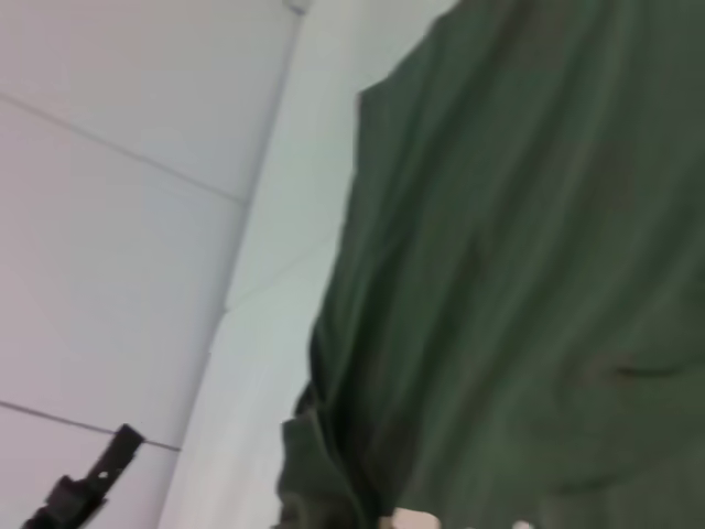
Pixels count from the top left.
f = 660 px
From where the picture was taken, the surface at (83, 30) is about 103.3 centimeters away.
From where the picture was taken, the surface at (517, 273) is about 38.8 centimeters away.
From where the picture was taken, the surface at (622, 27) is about 39.1 centimeters away.
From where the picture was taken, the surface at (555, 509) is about 30.2 centimeters away.
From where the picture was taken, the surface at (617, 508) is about 27.3 centimeters away.
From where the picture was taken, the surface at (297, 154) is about 93.1 centimeters away.
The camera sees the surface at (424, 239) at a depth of 50.2 centimeters.
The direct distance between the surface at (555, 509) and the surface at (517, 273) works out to 13.6 centimeters.
